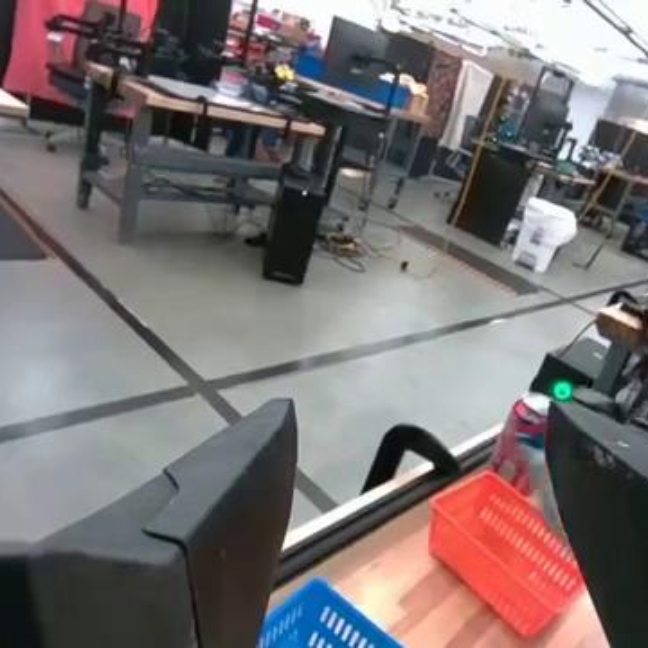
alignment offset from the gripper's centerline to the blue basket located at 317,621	left by 54 millimeters, down by 302 millimeters
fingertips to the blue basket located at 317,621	390 millimeters
